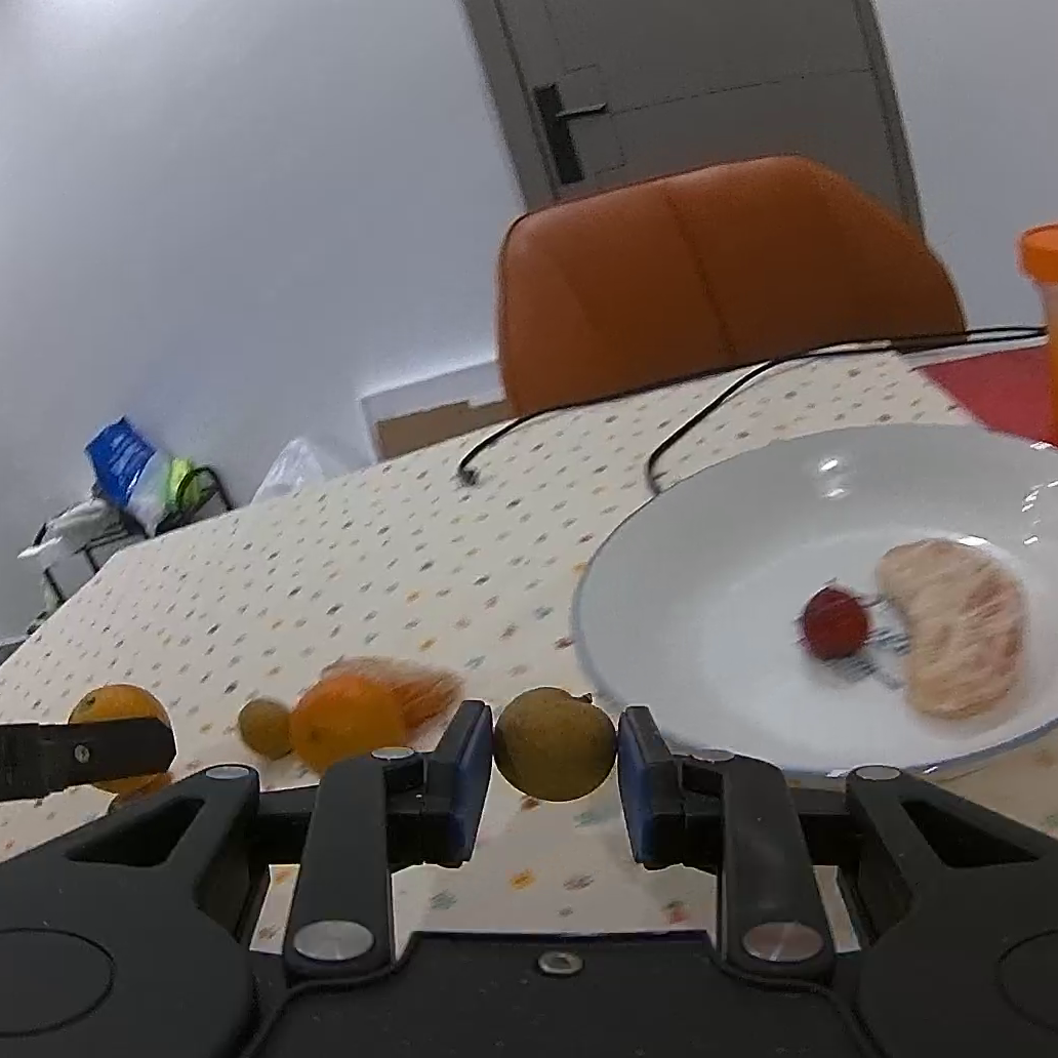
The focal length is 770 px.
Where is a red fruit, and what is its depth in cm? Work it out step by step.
Location: (831, 621)
Edges: (828, 586), (840, 658)
Apparent size = sqrt((840 - 828)**2 + (658 - 586)**2) = 73 px
Physical size ~ 2.5 cm
Depth = focal length * physical size / apparent size = 770 * 2.5 / 73 = 26.4 cm
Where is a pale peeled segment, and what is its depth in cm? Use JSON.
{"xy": [962, 603], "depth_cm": 22.7}
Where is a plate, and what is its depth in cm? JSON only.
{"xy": [689, 603], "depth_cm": 29.3}
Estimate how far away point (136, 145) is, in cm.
154.1
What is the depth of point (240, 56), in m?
1.445
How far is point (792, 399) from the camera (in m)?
0.485
